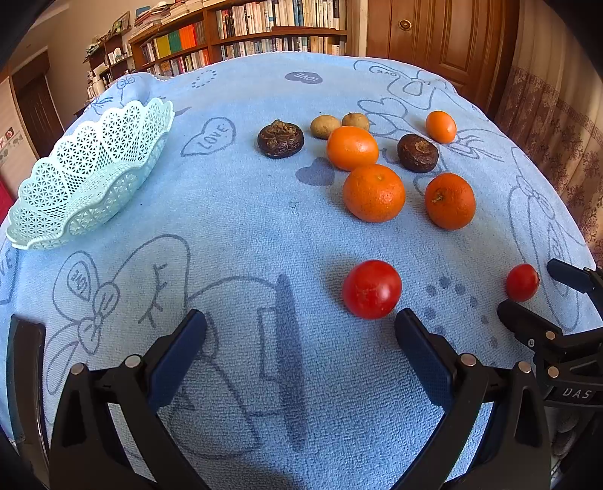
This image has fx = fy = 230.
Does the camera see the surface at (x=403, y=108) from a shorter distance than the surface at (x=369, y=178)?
No.
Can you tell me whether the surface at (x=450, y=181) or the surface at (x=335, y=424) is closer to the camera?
The surface at (x=335, y=424).
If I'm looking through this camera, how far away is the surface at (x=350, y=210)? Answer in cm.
14.2 centimetres.
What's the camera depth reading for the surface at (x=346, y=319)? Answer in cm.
10.8 centimetres.
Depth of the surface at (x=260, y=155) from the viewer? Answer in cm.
19.0 centimetres.
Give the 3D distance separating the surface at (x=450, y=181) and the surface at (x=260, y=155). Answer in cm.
15.3 centimetres.
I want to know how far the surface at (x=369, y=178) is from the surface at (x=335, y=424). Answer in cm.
12.9 centimetres.
